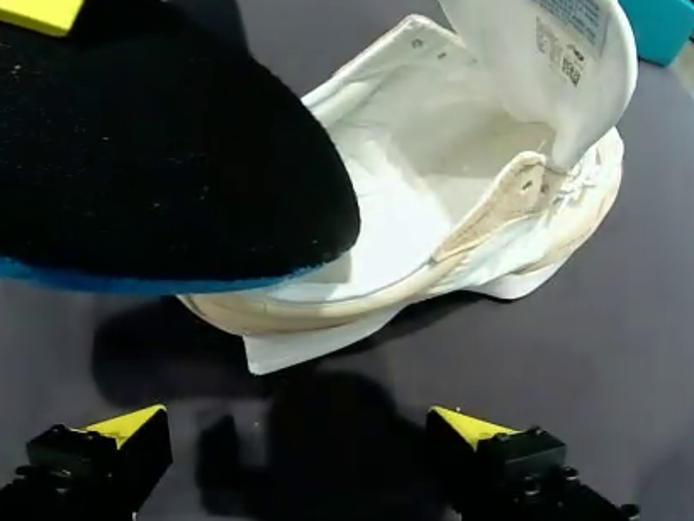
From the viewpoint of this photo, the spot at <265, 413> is 17.3 centimeters away.
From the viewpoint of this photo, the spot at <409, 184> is 17.4 centimeters away.
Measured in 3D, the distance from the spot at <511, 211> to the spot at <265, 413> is 15.1 centimeters.
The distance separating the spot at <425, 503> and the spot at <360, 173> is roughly 17.6 centimeters.
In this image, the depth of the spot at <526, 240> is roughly 15.5 centimeters.
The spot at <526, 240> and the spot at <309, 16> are 28.2 centimeters apart.
